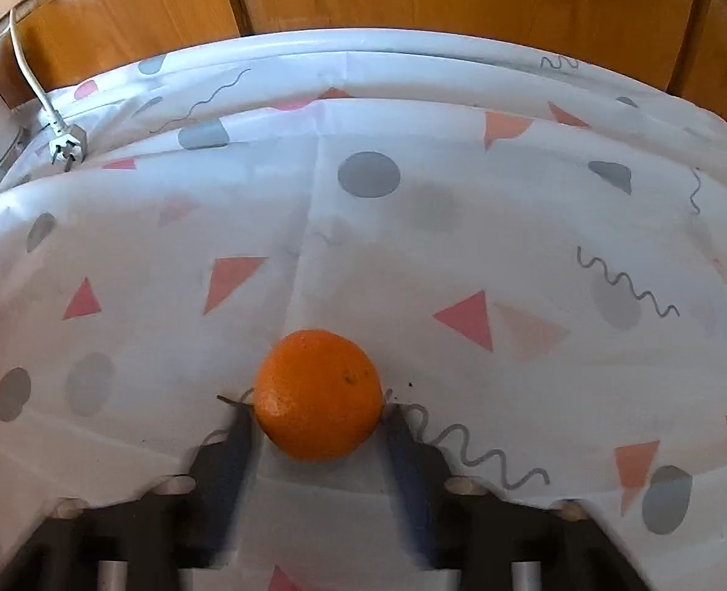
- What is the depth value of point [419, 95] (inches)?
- The distance between the lens and point [419, 95] is 8.5 in.
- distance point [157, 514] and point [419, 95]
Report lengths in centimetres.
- From point [157, 514] to point [419, 95] it is 24.6 cm.
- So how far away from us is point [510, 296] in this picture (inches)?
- The distance from the camera to point [510, 296] is 5.8 in.
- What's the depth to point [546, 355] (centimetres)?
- Point [546, 355] sits 13.4 cm from the camera.
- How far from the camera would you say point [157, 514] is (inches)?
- Point [157, 514] has a depth from the camera of 2.3 in.
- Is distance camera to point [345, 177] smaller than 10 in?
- Yes.
